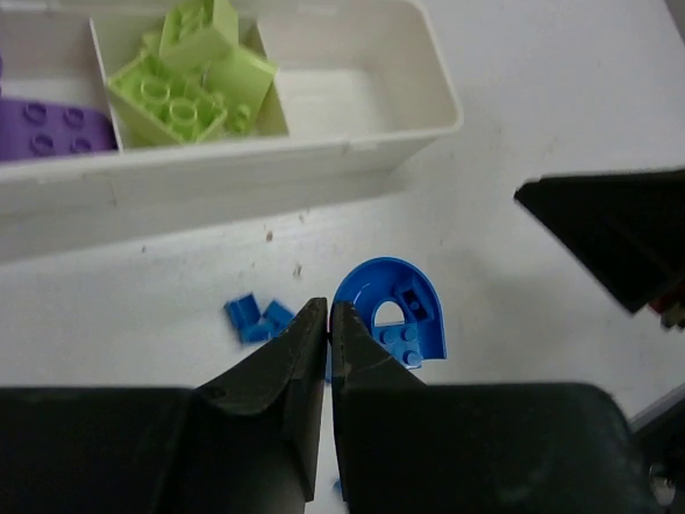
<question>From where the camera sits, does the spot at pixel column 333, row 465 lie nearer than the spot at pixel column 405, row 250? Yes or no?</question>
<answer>Yes.</answer>
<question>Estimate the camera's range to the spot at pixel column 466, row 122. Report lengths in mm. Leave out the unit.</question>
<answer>362</answer>
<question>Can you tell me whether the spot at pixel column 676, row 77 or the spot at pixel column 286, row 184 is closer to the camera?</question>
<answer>spot at pixel column 286, row 184</answer>
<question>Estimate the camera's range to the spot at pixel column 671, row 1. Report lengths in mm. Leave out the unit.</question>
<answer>547</answer>
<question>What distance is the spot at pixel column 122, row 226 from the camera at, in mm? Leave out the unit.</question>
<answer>247</answer>
